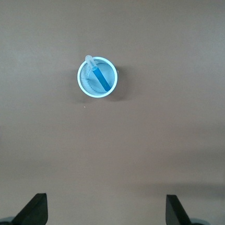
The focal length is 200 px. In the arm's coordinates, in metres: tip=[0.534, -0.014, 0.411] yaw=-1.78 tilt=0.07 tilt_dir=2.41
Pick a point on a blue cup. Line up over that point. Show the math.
Blue cup: at (85, 83)
Going straight down, the gripper lands at: (121, 120)
Gap right in the image: about -0.088 m
Gap up in the image: about 0.103 m
Image right, in the arm's axes = (cos(yaw), sin(yaw)) = (cos(-1.78), sin(-1.78)) = (-0.208, -0.978)
Image up, in the arm's axes = (-sin(yaw), cos(yaw)) = (0.978, -0.208)
Move = gap right * image right + gap up * image up = -0.088 * (-0.208, -0.978) + 0.103 * (0.978, -0.208) = (0.119, 0.065) m
Goal = tip + move = (0.534, -0.014) + (0.119, 0.065) = (0.653, 0.051) m
Length of the move = sqrt(0.119^2 + 0.065^2) = 0.136 m
Already lined up (within 0.02 m)? 0.136 >= 0.02, so no
